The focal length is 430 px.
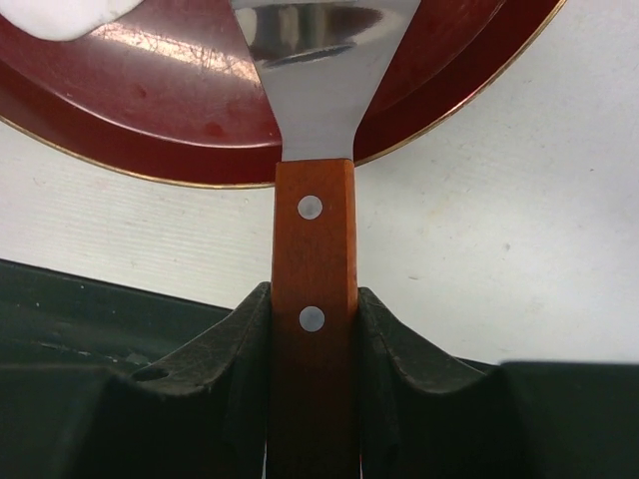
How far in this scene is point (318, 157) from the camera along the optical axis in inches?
5.52

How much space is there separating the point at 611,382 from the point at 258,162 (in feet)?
0.61

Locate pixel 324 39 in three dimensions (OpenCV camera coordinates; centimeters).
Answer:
(0.2, -7.0, 15.0)

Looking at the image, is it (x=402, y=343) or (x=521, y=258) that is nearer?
(x=402, y=343)

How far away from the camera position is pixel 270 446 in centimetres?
10.7

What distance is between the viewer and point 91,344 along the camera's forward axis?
0.950 feet

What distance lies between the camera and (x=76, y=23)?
7.09 inches

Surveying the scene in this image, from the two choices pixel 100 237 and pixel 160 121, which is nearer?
pixel 160 121

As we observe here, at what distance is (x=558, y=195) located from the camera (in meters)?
0.24

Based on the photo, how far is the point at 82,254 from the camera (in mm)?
252

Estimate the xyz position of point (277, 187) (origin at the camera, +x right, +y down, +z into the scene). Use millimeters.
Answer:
(-13, -16, 132)

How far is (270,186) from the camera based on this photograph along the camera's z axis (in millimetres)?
200

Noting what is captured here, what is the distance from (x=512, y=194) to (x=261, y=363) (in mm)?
189

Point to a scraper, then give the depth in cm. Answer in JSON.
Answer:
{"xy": [314, 250], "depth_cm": 12.3}

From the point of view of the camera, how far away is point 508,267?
262 millimetres

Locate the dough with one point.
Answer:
[62, 12]

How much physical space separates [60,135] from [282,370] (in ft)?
0.49

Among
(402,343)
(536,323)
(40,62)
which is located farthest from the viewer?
(536,323)

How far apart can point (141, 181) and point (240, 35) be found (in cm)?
9.2
